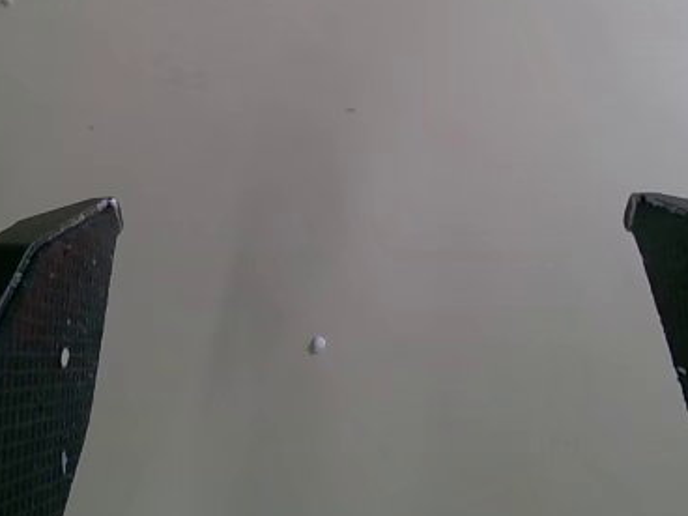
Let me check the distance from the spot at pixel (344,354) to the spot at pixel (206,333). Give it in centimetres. Just about 2.8 cm.
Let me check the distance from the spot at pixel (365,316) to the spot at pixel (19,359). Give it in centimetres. Just about 9.4 cm.
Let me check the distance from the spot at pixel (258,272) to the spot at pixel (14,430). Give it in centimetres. Just about 8.7 cm.
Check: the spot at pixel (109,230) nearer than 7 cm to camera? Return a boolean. false
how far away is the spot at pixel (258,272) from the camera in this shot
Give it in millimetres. About 150 mm.
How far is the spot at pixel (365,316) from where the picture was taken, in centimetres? The camera is 15.4 cm from the spot at pixel (365,316).
